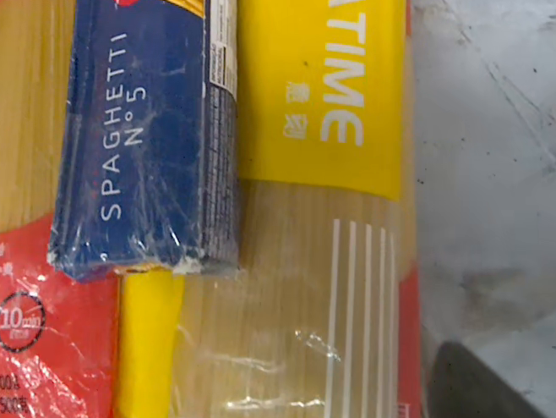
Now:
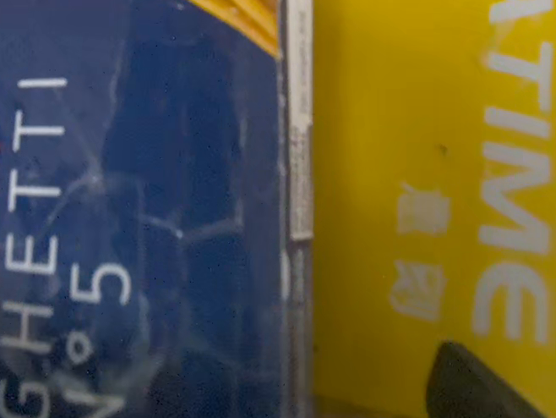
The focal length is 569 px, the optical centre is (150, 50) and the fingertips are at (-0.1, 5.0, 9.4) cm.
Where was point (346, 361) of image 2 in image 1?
[263, 161]
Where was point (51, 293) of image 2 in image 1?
[120, 102]
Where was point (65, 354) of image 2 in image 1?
[124, 119]
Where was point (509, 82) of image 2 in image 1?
[340, 31]
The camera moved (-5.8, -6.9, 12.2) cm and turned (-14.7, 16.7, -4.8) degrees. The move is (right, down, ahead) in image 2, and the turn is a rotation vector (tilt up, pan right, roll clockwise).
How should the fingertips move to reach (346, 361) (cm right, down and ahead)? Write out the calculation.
Match in image 1: (263, 161)
Lens distortion: small
Without the rotation = (263, 161) rotated by (14.7, -16.7, 4.8) degrees = (91, 14)
Parallax in y = 14 - 361 = -347 px
Pixels from centre = 14 - 50 = -36 px
Depth = (focal length * move down - pixels from centre * move ahead) / parallax = (569 * (-6.9) - (-36) * 12.2) / (-347) = (-3926.1 - (-439.2)) / (-347) = -3486.9 / (-347) = 10.0 cm
Right of the camera ≈ 3.5 cm
Down from the camera ≈ 5.1 cm
Offset = (right, down, depth) - fingertips = (3.5, 5.1, 10.0) - (-0.1, 5.0, 9.4) = (3.6, 0.1, 0.6) cm
Would the fingertips close on that exact spot? maybe
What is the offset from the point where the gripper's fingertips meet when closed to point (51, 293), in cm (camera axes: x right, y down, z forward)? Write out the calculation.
Match in image 1: (120, 102)
Lens distortion: small
Without the rotation = (120, 102) rotated by (14.7, -16.7, 4.8) degrees = (-54, -58)
Parallax in y = -58 - 293 = -351 px
Pixels from centre = -58 - 50 = -108 px
Depth = (focal length * move down - pixels from centre * move ahead) / parallax = (569 * (-6.9) - (-108) * 12.2) / (-351) = (-3926.1 - (-1317.6)) / (-351) = -2608.5 / (-351) = 7.4 cm
Right of the camera ≈ -1.3 cm
Down from the camera ≈ 3.0 cm
Offset = (right, down, depth) - fingertips = (-1.3, 3.0, 7.4) - (-0.1, 5.0, 9.4) = (-1.2, -2.0, -2.0) cm
Would the fingertips close on that exact spot? no
